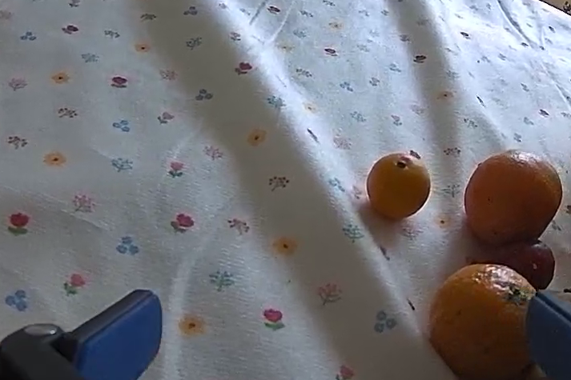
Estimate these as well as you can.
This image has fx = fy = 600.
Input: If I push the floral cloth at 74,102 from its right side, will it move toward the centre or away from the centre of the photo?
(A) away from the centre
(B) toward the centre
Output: A
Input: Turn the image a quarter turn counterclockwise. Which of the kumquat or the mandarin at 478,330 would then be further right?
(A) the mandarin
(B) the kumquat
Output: A
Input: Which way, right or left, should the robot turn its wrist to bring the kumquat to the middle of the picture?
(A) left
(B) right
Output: B
